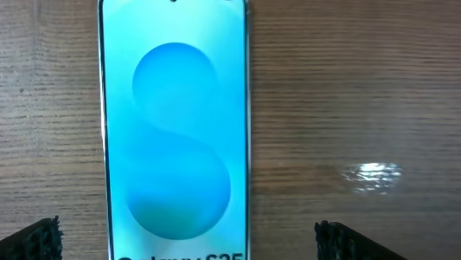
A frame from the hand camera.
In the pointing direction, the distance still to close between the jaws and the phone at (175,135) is 2 inches.
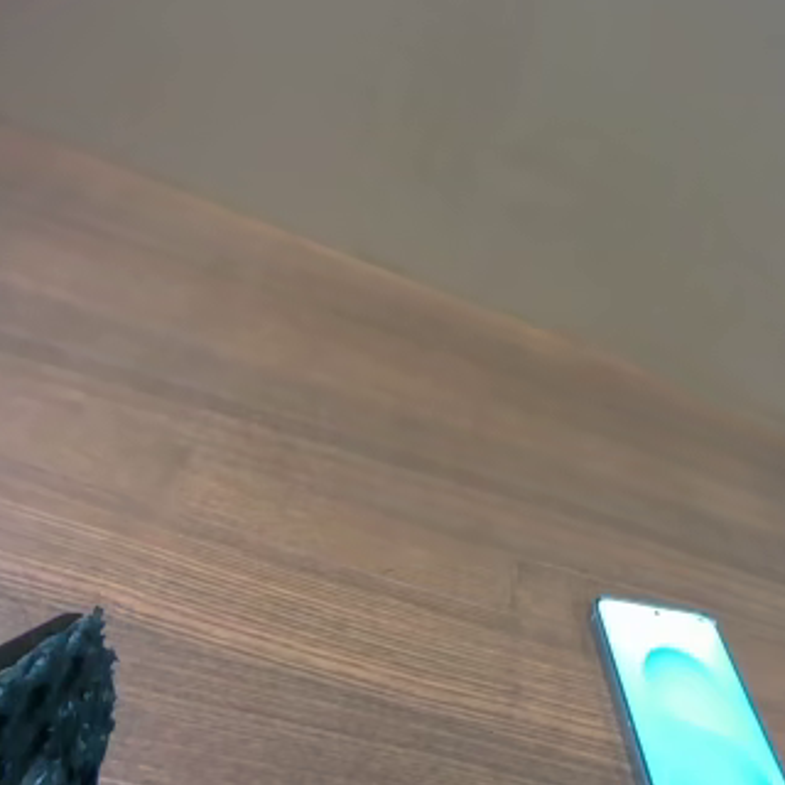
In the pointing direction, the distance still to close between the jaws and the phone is 7 inches.
